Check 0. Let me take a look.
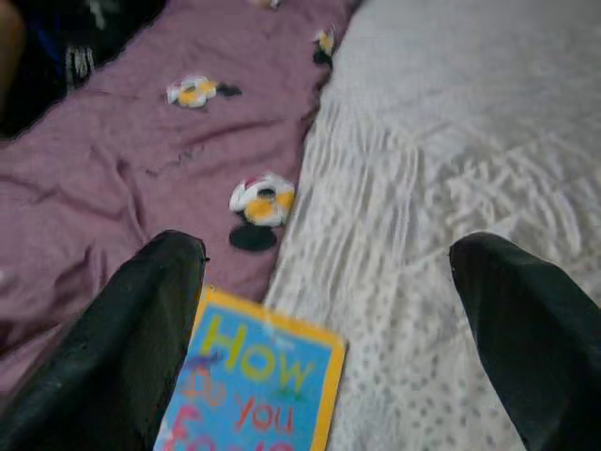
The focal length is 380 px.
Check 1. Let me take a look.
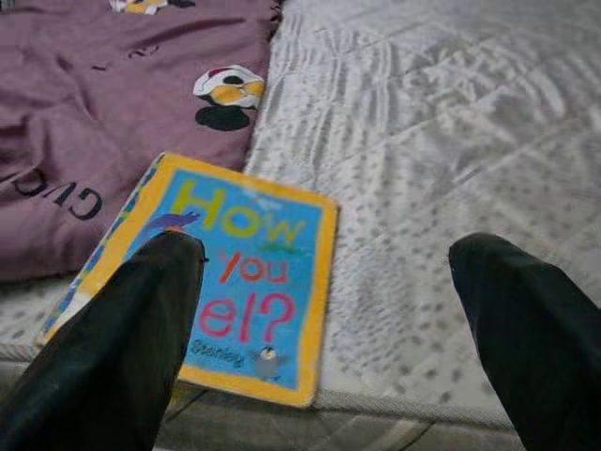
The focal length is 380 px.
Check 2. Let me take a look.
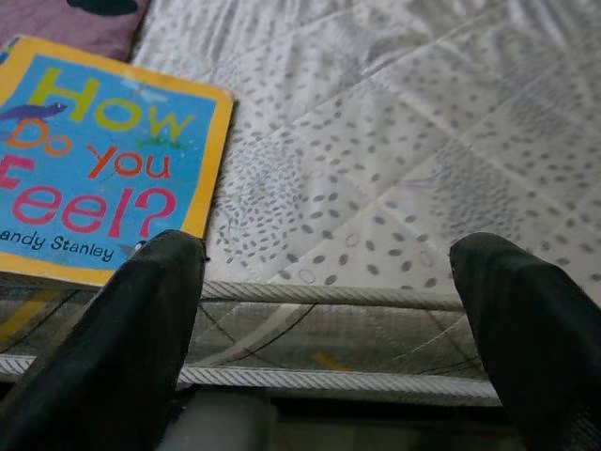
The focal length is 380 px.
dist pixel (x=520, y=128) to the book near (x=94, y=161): 33.3 centimeters
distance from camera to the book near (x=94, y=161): 25.0 centimeters
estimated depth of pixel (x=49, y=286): 21.6 centimeters
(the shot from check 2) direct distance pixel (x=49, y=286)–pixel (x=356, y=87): 27.6 centimeters
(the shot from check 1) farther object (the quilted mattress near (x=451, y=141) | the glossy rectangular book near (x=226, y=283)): the quilted mattress
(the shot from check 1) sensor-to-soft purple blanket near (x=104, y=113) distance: 41.7 centimeters
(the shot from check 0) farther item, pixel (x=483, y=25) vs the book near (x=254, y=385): pixel (x=483, y=25)
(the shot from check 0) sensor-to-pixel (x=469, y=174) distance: 56.6 centimeters
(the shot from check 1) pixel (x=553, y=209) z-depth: 34.8 centimeters
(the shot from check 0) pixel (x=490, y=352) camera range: 8.6 centimeters
